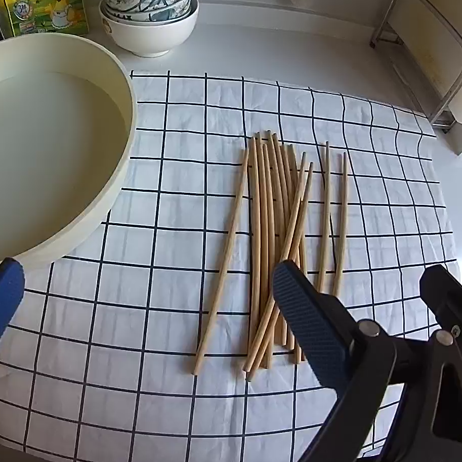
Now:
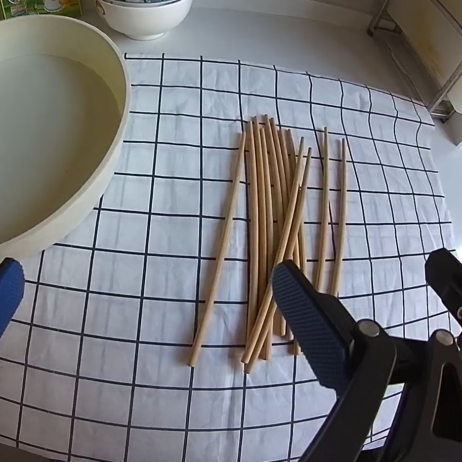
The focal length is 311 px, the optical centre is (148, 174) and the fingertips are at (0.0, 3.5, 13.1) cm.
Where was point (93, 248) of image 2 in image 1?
[101, 261]
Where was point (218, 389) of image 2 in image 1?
[220, 396]
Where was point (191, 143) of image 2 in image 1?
[195, 159]
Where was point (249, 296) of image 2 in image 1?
[251, 307]
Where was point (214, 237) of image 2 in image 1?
[218, 251]
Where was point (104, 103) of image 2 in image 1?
[111, 120]
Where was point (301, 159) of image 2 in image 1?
[303, 173]
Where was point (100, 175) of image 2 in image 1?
[109, 191]
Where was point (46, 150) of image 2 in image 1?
[55, 166]
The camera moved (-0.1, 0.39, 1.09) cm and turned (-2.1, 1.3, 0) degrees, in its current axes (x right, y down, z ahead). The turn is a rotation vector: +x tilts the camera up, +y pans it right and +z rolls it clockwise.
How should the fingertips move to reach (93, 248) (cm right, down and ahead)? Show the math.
Same point in image 1: (101, 261)
Lens distortion: small
With the camera's turn undone = (101, 261) rotated by (2.1, -1.3, 0) degrees = (94, 249)
Parallax in x = 94 - 93 = 1 px, too small to triangulate
Depth by eye: about 27.2 cm
Right of the camera: about -5.0 cm
Down from the camera: about 6.6 cm
Offset = (right, down, depth) - fingertips = (-5.0, 6.6, 27.2) - (0.0, 3.5, 13.1) = (-5.0, 3.1, 14.1) cm
Would the fingertips close on that exact spot? no
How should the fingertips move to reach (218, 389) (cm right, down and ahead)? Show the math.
Same point in image 1: (220, 396)
Lens distortion: too large to triangulate
Depth by eye: about 20.9 cm
Right of the camera: about 5.8 cm
Down from the camera: about 17.9 cm
Offset = (right, down, depth) - fingertips = (5.8, 17.9, 20.9) - (0.0, 3.5, 13.1) = (5.8, 14.4, 7.8) cm
Would the fingertips close on that exact spot? no
